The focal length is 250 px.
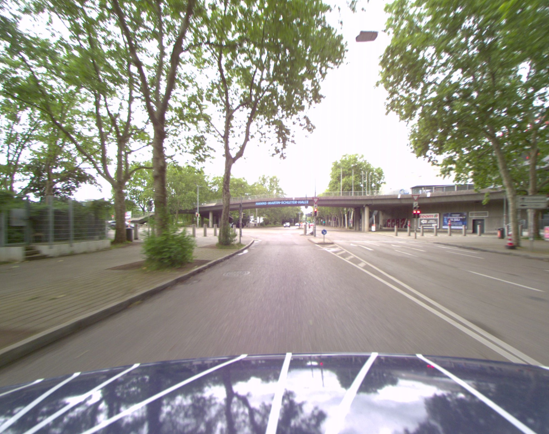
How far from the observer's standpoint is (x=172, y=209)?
61.9 meters

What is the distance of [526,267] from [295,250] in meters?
11.3

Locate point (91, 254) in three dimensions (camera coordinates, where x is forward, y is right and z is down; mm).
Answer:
(13309, -9126, 1922)

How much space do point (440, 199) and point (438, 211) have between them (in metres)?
5.09

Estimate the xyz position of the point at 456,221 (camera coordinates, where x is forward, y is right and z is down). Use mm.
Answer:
(39224, 29511, 696)

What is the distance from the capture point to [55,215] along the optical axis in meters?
11.5

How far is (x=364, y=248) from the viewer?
56.8ft

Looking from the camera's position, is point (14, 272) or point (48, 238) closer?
point (14, 272)

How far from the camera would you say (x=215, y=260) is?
38.2ft

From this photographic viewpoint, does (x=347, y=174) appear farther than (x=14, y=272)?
Yes

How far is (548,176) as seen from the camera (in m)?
22.8

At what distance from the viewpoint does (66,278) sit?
26.5 feet

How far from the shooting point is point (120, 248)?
16.2 m

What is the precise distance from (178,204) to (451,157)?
54246 mm

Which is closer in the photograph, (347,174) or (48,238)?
(48,238)

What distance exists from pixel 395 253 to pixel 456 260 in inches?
121

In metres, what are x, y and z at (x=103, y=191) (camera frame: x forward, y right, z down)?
(33.75, -21.44, -3.15)

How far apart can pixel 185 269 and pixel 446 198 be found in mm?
40513

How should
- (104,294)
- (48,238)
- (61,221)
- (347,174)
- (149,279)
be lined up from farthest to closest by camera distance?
1. (347,174)
2. (48,238)
3. (61,221)
4. (149,279)
5. (104,294)

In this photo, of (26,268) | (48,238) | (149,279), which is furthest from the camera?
(48,238)

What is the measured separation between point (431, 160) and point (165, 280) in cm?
2036

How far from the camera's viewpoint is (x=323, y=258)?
12.2 metres

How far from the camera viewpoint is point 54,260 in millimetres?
11447
